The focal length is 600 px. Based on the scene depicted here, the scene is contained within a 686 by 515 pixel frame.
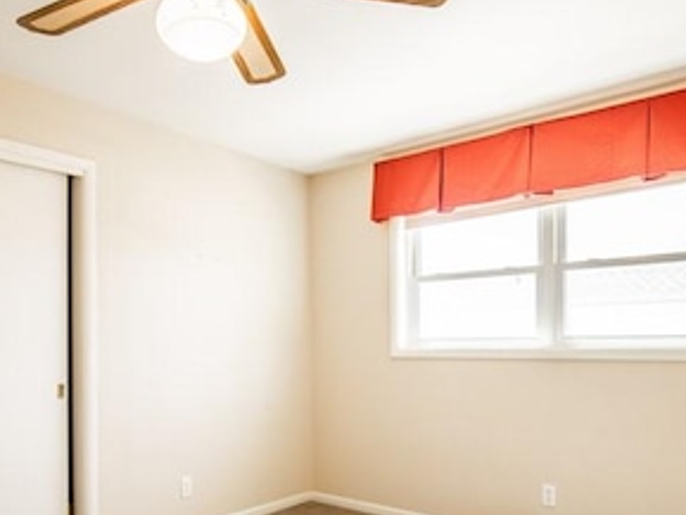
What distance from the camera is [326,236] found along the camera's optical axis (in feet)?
15.4

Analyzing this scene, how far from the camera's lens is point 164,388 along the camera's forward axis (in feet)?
11.6

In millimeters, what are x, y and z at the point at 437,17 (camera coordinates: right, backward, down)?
(370, -2660, -945)

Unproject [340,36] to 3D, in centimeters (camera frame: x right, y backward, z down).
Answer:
(-3, -275, -92)

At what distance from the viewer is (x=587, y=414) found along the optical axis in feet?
11.1

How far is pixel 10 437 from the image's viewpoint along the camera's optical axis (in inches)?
113

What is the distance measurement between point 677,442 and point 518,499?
3.07 feet

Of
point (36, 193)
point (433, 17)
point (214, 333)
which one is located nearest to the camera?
point (433, 17)

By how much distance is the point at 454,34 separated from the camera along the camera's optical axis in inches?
110

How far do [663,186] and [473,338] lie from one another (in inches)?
53.2

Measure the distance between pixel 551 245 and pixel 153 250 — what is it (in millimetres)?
2381

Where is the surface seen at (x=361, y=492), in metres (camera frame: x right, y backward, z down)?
(0.13, -4.22, 1.74)

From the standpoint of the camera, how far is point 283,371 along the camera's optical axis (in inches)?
173

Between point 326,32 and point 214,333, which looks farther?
point 214,333

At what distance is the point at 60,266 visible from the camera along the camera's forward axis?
3.22 meters

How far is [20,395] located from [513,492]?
9.42ft

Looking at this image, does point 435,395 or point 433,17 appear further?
point 435,395

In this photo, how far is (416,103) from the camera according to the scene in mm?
3526

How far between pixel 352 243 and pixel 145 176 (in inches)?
62.1

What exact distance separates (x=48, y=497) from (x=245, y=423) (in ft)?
4.56

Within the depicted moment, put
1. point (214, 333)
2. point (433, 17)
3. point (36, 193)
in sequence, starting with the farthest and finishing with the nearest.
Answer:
point (214, 333)
point (36, 193)
point (433, 17)

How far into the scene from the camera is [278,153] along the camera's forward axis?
4.30m

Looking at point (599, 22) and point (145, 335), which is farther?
point (145, 335)
